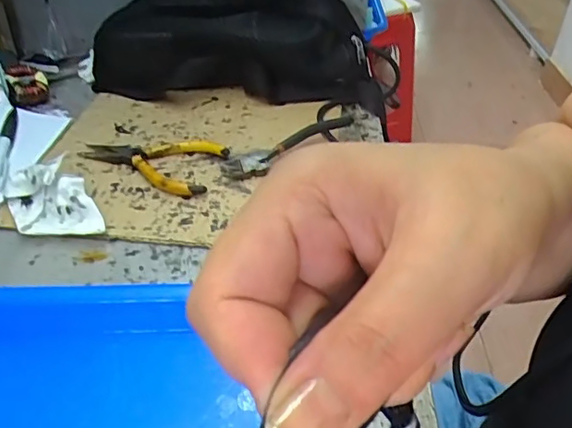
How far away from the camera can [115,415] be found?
0.29 m

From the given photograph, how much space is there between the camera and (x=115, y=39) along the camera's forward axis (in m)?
0.55

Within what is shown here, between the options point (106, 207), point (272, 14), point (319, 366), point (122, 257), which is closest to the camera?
point (319, 366)

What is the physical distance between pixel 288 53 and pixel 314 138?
4.19 inches

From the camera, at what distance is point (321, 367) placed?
11.3cm

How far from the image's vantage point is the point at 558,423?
202 mm

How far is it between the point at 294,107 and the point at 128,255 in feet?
0.78

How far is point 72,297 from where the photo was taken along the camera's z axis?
32.8 cm

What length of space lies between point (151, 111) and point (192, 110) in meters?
0.04

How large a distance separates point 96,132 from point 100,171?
0.07 m

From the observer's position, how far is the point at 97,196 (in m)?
0.44

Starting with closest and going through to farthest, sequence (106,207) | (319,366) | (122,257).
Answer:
(319,366) < (122,257) < (106,207)

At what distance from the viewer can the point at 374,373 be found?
111mm

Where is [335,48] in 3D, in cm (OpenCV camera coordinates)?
(4.9, -16.1, 52.4)

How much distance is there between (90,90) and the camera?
0.59m

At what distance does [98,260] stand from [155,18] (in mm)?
289

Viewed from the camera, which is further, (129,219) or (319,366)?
(129,219)

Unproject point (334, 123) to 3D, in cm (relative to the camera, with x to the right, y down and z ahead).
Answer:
(4.4, -8.3, 49.0)

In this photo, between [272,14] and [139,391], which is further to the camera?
[272,14]

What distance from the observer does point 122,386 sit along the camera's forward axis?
301 millimetres

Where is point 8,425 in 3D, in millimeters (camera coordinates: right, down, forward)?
(-149, 114, 289)

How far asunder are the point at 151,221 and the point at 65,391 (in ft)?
0.48

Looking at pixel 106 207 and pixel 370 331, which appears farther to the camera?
pixel 106 207
